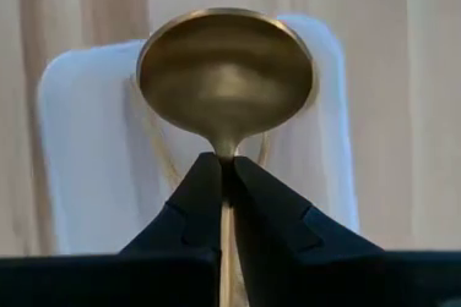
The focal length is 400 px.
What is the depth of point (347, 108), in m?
0.204
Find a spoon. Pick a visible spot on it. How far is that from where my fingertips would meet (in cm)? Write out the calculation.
Where the fingertips would meet: pixel (235, 170), depth ~ 10.9 cm
Spoon: pixel (224, 71), depth ~ 10.4 cm
Forward = object depth - fingertip depth = 10.4 - 10.9 = -0.5 cm
Right of the fingertips ~ -0.3 cm
Down from the fingertips ~ -2.7 cm
Distance = sqrt(forward**2 + right**2 + down**2) = sqrt((-0.5)**2 + (-0.3)**2 + (-2.7)**2) = 2.8 cm
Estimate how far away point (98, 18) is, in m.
0.237
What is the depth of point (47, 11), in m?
0.246
